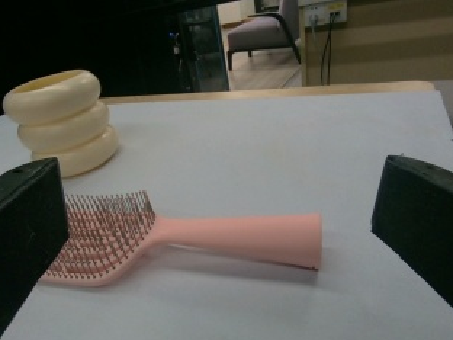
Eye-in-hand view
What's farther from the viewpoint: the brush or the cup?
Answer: It would be the cup.
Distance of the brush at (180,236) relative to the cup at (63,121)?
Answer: I get 20.1cm.
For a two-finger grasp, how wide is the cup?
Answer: Somewhere near 9.7cm.
